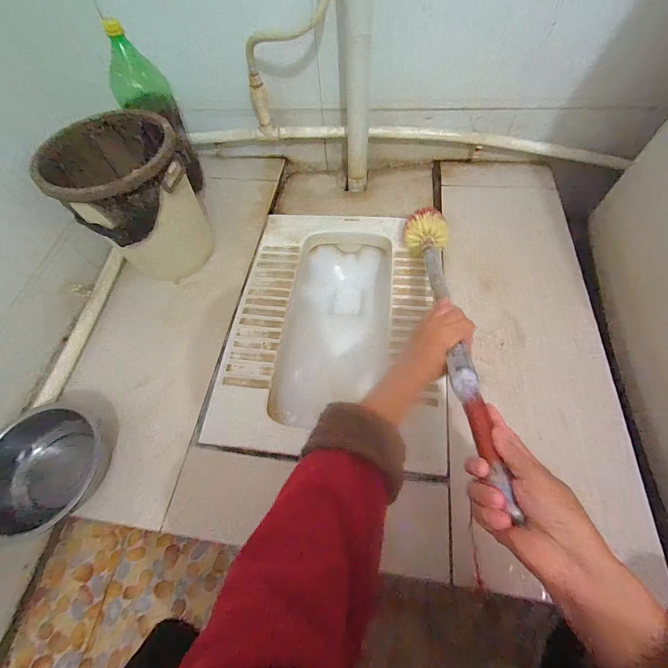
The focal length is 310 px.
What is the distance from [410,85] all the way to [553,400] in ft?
2.30

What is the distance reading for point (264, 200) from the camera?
0.80 m

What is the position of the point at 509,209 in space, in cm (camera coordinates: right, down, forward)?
(41.0, -29.1, 72.1)

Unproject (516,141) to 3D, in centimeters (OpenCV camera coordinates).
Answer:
(44.0, -46.4, 74.1)

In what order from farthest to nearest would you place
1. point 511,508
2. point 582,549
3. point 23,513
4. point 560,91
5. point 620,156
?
point 620,156, point 560,91, point 23,513, point 511,508, point 582,549

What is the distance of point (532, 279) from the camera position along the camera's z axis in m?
0.63

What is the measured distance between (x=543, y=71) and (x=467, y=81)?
151 millimetres

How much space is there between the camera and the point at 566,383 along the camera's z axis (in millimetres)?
513

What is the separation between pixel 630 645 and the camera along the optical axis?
198 mm

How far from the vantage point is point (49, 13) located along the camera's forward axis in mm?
559

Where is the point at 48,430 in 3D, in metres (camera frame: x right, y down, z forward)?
(-0.498, 0.168, 0.537)

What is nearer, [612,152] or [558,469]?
[558,469]

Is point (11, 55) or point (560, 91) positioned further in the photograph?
point (560, 91)

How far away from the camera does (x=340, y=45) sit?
2.032 ft

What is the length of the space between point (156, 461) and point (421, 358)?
1.498ft

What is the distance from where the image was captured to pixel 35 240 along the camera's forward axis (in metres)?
0.55

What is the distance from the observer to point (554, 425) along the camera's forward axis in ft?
1.64

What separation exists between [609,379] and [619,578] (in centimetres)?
40.7

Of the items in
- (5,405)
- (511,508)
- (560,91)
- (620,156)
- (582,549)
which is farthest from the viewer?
(620,156)

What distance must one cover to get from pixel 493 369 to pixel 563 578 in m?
0.35

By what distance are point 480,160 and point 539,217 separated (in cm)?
22.2

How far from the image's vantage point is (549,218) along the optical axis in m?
0.70
